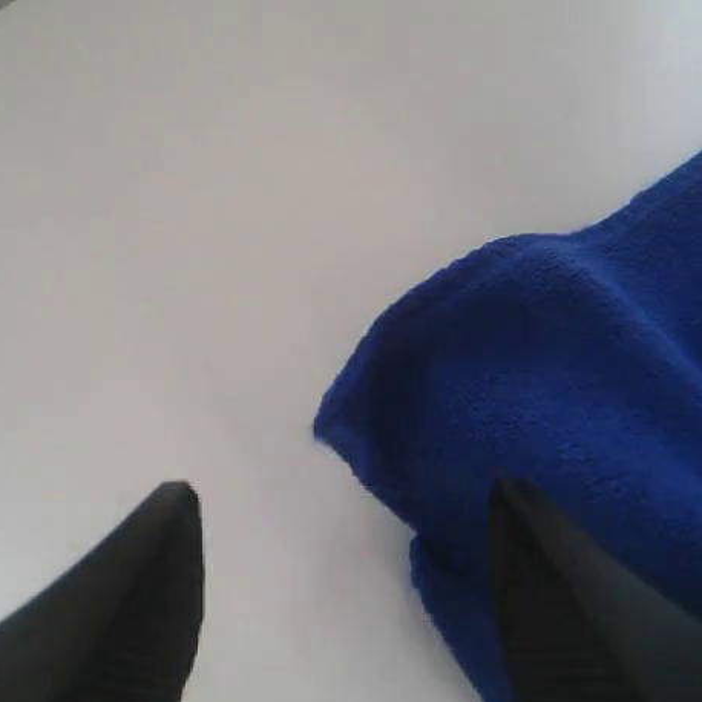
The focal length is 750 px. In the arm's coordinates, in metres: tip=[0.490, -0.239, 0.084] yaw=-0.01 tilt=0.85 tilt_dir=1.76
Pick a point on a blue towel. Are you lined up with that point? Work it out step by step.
Blue towel: pixel (630, 364)
Going straight down, the gripper lands at: (405, 599)
Gap right in the image ~ 0.059 m
Gap up in the image ~ 0.053 m
Image right, in the arm's axes = (cos(yaw), sin(yaw)) = (cos(-0.01), sin(-0.01)) = (1.000, -0.010)
Image up, in the arm's axes = (-sin(yaw), cos(yaw)) = (0.010, 1.000)
Move = gap right * image right + gap up * image up = 0.059 * (1.000, -0.010) + 0.053 * (0.010, 1.000) = (0.060, 0.052) m
New position = tip + move = (0.490, -0.239) + (0.060, 0.052) = (0.550, -0.187) m
Distance to move = sqrt(0.060**2 + 0.052**2) = 0.079 m
Lined up (within 0.02 m)? 0.079 >= 0.02, so no
